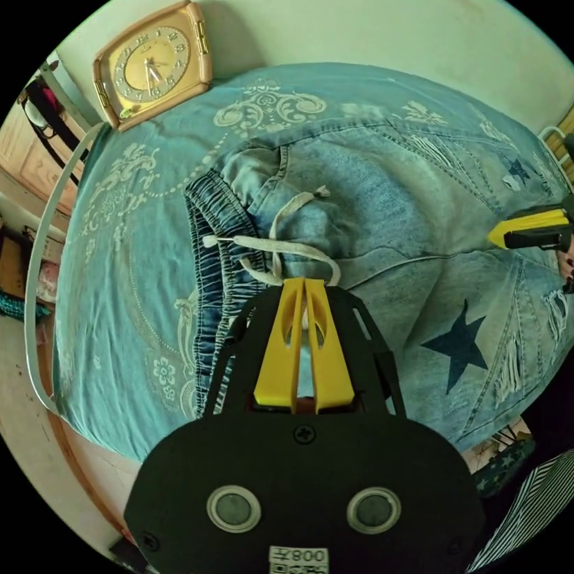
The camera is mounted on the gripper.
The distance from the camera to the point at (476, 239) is 21.7 centimeters.
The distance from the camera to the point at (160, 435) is 21.5 centimeters.
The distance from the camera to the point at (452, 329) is 20.0 centimeters.
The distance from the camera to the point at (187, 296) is 25.7 centimeters.
